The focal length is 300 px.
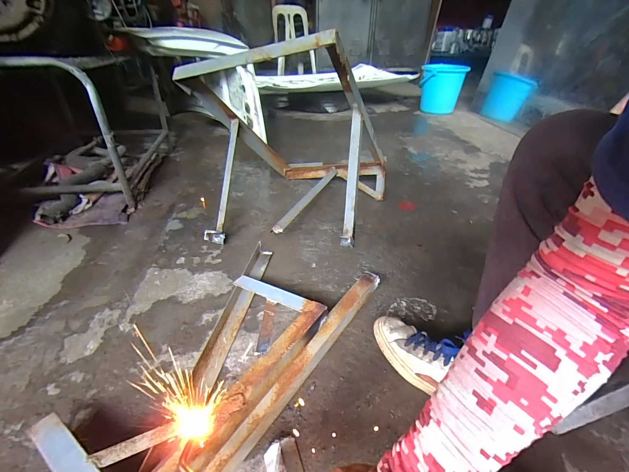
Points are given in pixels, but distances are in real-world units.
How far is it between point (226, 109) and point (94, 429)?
86.5 cm

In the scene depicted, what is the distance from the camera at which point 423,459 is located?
23.3 centimetres

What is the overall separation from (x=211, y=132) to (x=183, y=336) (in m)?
1.852

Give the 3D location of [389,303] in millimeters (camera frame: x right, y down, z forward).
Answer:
(184, 168, 754)

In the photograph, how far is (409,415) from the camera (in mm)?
539

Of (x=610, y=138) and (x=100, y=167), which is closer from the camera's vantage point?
(x=610, y=138)

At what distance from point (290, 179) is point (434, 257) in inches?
30.48

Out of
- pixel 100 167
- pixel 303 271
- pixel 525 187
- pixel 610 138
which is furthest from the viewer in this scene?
pixel 100 167

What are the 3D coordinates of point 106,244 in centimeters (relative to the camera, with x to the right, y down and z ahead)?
(-69.1, 2.9, 101.0)

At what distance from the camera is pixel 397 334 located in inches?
22.16

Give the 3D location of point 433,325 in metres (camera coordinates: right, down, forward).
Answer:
(0.279, 0.209, 0.714)

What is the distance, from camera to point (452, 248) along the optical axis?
965 millimetres

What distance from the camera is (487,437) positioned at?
8.84 inches

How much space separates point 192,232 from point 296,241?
0.362 m

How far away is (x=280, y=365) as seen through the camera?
0.542m

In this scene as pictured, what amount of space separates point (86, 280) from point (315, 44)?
0.861m

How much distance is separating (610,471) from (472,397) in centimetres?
48.0

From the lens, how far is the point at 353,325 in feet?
2.307

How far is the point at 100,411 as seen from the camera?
0.546 m

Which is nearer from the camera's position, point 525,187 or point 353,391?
point 525,187

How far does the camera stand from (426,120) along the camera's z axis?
86.56 inches

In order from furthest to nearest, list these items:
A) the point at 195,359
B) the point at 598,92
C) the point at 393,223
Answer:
the point at 598,92 → the point at 393,223 → the point at 195,359

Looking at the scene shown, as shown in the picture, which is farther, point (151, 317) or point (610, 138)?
point (151, 317)
